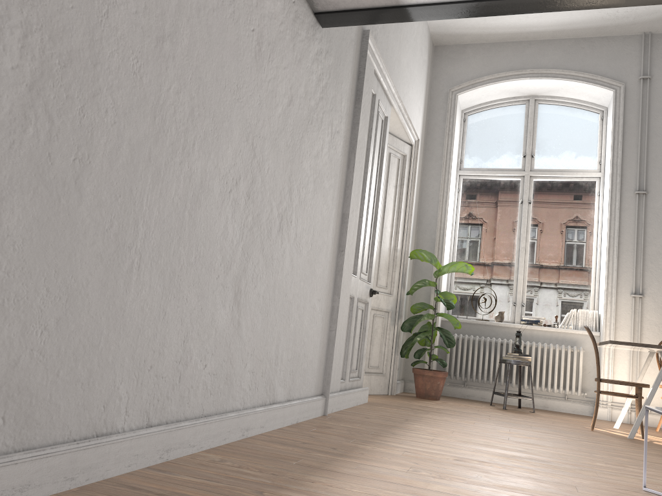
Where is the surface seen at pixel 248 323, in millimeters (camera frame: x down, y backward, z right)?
(358, -2893, -416)

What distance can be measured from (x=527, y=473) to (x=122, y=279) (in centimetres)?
211

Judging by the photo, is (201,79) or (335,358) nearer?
(201,79)

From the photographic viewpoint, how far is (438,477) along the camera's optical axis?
2.49 metres

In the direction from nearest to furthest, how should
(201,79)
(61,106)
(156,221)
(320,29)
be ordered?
(61,106), (156,221), (201,79), (320,29)

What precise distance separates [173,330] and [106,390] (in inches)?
15.8

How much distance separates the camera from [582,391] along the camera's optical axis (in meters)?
6.49

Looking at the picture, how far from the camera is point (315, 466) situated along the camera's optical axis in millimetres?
2430

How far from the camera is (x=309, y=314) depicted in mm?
3712

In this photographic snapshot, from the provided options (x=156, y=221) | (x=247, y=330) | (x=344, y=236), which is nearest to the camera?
(x=156, y=221)

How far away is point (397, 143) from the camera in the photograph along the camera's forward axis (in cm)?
636

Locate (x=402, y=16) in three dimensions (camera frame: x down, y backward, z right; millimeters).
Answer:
(-1389, -3364, 419)

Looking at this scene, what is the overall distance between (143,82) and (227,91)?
594mm

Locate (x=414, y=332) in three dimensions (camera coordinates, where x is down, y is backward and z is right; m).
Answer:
(0.96, -6.91, 1.01)

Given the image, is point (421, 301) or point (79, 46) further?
point (421, 301)

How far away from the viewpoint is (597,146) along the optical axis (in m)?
7.12

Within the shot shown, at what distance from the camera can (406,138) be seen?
641 centimetres

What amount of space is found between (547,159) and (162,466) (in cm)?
645

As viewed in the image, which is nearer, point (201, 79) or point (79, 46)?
point (79, 46)

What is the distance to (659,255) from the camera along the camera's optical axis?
6.24m

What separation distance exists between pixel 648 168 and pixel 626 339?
193cm

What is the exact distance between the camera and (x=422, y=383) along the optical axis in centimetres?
618

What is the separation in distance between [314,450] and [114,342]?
48.6 inches
